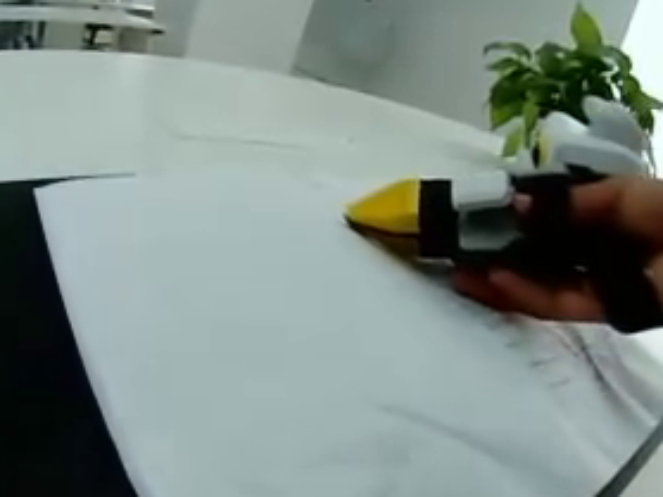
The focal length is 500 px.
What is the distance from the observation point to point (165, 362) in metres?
0.172

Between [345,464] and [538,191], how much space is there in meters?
0.176

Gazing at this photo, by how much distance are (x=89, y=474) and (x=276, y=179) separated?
0.926 feet

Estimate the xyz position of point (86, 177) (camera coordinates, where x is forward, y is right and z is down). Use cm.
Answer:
(30.8, -16.1, -5.5)

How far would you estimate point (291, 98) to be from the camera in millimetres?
824

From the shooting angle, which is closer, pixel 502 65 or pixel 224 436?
pixel 224 436

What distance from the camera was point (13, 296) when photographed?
0.178 meters

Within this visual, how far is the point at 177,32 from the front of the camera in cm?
262.7

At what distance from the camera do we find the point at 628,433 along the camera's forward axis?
0.220 meters

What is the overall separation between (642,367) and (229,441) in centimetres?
29.9

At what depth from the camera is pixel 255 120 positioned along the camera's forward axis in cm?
59.4

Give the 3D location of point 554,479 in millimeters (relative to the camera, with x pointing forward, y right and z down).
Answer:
(173, 93, 88)

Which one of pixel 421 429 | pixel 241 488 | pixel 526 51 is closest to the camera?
pixel 241 488

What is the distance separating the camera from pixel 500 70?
3.113ft

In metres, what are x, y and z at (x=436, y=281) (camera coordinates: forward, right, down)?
(0.297, 0.063, 0.019)

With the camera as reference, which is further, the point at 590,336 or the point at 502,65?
the point at 502,65

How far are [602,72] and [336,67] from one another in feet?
9.355

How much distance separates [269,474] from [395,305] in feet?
0.435

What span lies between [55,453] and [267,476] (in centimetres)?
6.6

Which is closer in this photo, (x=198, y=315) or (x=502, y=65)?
(x=198, y=315)

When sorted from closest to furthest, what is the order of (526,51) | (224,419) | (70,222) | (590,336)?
(224,419) → (70,222) → (590,336) → (526,51)

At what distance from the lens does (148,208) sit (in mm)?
280

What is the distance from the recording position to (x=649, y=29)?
2.021 meters
